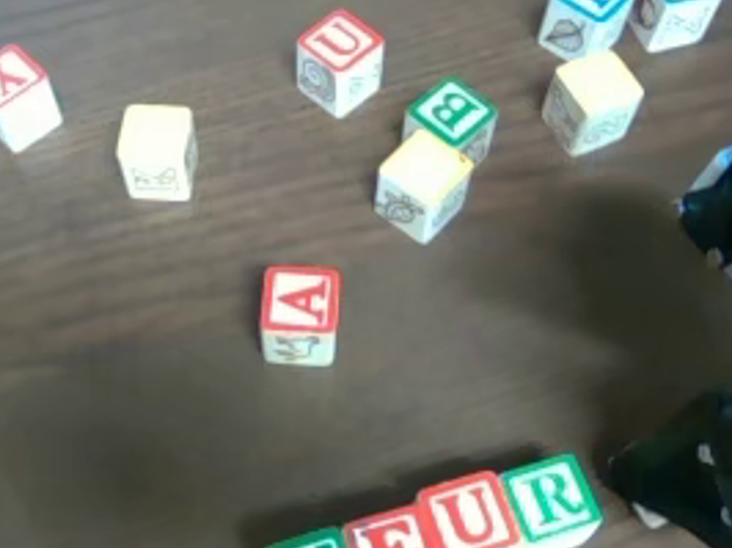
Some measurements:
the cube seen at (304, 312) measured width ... 3.1 centimetres
